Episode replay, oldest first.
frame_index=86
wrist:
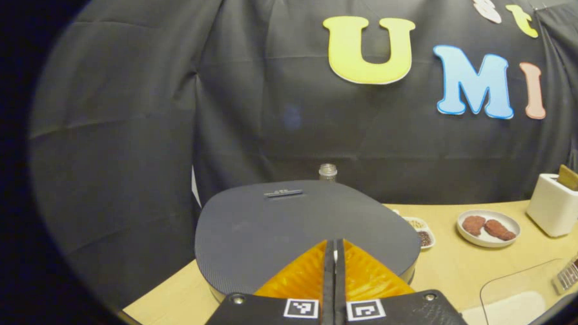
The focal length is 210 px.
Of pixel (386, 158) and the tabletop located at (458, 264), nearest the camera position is the tabletop located at (458, 264).
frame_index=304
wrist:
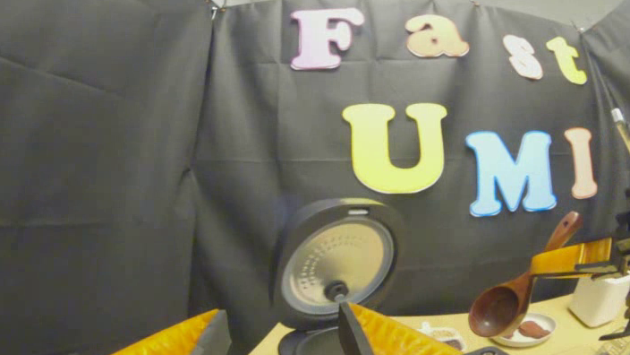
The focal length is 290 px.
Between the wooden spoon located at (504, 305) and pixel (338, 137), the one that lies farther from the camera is pixel (338, 137).
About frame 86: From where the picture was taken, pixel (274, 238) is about 0.207 m away.
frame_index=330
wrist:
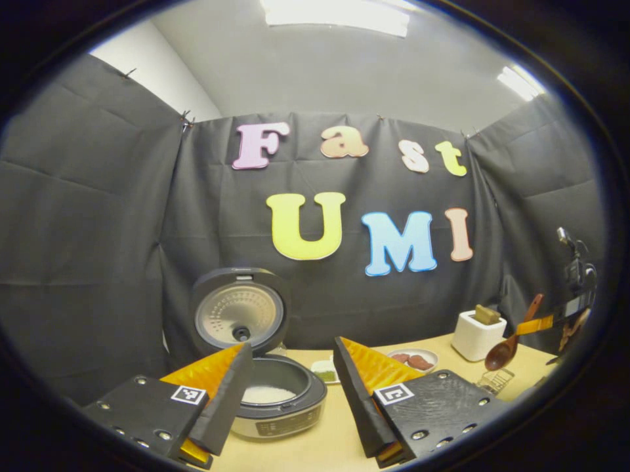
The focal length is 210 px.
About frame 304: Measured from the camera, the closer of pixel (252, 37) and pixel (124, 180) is pixel (124, 180).
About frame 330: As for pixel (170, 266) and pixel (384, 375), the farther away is pixel (170, 266).
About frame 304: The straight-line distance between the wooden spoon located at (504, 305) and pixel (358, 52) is 1.018 m.
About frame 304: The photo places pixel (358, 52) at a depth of 0.989 m.
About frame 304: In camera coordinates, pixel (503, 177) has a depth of 0.847 m.
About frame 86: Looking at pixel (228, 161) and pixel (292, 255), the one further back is pixel (228, 161).
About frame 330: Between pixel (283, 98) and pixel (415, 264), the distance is 2.632 m.
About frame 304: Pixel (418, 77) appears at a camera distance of 0.939 m.
